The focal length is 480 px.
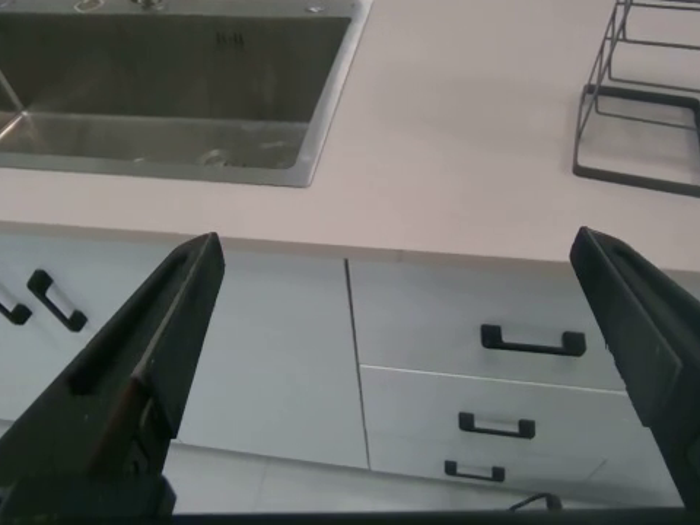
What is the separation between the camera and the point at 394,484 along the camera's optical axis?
1024mm

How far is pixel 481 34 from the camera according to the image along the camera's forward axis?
0.67m

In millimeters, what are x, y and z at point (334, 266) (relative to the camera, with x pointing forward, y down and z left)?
(448, 4, 14)

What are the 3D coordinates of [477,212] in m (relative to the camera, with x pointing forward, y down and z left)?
(0.428, -0.045, -0.115)

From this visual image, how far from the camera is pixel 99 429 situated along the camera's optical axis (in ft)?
0.24

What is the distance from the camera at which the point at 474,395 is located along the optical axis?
25.13 inches

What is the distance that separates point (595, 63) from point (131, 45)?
701mm

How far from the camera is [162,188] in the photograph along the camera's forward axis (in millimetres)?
467

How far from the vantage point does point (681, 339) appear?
3.48 inches

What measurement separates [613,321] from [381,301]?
381mm

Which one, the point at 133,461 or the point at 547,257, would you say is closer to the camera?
the point at 133,461

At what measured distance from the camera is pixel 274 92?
0.81 metres

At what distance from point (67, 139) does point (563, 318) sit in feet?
2.79

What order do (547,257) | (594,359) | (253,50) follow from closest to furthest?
(547,257) → (594,359) → (253,50)

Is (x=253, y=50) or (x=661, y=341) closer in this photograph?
(x=661, y=341)

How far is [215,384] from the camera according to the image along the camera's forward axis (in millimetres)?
715

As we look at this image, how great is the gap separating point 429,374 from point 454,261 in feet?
0.81

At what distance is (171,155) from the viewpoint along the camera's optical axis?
2.654 feet

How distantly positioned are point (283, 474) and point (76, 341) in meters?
0.58

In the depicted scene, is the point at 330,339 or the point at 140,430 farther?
the point at 330,339

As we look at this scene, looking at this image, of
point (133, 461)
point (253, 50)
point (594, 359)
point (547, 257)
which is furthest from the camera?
point (253, 50)

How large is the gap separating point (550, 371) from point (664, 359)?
0.52 m

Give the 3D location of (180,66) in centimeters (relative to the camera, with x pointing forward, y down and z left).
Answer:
(80.3, -32.5, 28.1)
